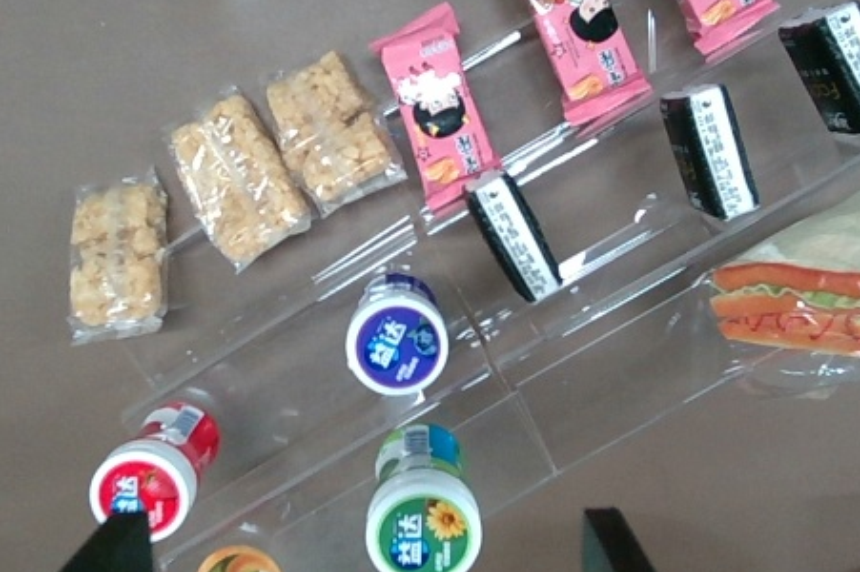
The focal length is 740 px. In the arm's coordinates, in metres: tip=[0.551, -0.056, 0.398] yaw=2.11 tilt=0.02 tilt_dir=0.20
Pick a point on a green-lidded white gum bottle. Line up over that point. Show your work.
Green-lidded white gum bottle: at (422, 525)
Spot straight below the gripper: (406, 300)
Offset right in the picture: about 0.007 m
Offset up in the picture: about -0.096 m
Picture right, in the arm's axes = (cos(yaw), sin(yaw)) = (cos(2.11), sin(2.11)) = (-0.513, 0.858)
Picture up, in the arm's axes = (-sin(yaw), cos(yaw)) = (-0.858, -0.513)
Move = offset right * picture right + offset up * picture up = 0.007 * (-0.513, 0.858) + (-0.096) * (-0.858, -0.513) = (0.079, 0.055) m
Goal = tip + move = (0.551, -0.056) + (0.079, 0.055) = (0.630, -0.001) m
Distance to move = sqrt(0.079^2 + 0.055^2) = 0.096 m
Already lined up (within 0.02 m)? 0.096 >= 0.02, so no
